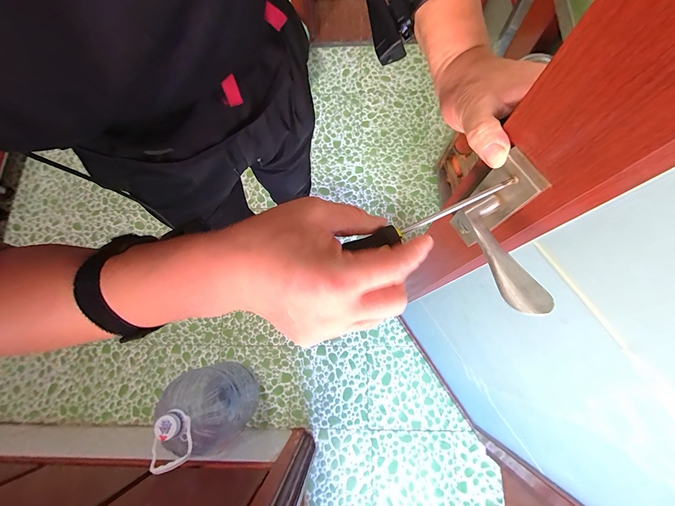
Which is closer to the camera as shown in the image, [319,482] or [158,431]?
[158,431]

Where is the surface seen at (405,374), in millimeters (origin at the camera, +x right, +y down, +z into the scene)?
(253, 455, 1133)

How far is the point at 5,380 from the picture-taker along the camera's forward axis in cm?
107.8

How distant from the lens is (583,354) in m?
0.310

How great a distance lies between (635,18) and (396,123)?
1342 millimetres

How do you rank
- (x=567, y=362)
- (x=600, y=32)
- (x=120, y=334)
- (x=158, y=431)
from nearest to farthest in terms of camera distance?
(x=600, y=32) → (x=120, y=334) → (x=567, y=362) → (x=158, y=431)

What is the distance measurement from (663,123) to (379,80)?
1.469 m

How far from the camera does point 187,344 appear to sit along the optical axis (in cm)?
118.5

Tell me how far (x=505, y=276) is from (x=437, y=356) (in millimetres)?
776

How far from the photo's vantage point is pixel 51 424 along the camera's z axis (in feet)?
3.276

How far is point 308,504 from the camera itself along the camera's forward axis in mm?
1006

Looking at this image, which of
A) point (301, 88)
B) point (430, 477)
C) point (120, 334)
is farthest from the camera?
point (430, 477)

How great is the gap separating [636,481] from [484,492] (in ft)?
2.877

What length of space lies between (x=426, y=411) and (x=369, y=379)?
0.228m

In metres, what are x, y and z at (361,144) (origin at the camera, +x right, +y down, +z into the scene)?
(0.108, -0.495, 1.386)

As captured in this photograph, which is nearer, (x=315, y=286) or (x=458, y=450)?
(x=315, y=286)

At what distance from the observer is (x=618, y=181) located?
0.600 feet

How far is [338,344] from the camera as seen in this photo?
1.181m

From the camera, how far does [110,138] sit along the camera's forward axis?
0.316 meters

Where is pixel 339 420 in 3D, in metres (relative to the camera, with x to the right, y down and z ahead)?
(0.006, 0.606, 1.094)

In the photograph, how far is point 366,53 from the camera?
4.669ft

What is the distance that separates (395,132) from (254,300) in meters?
1.345

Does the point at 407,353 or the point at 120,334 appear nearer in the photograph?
the point at 120,334
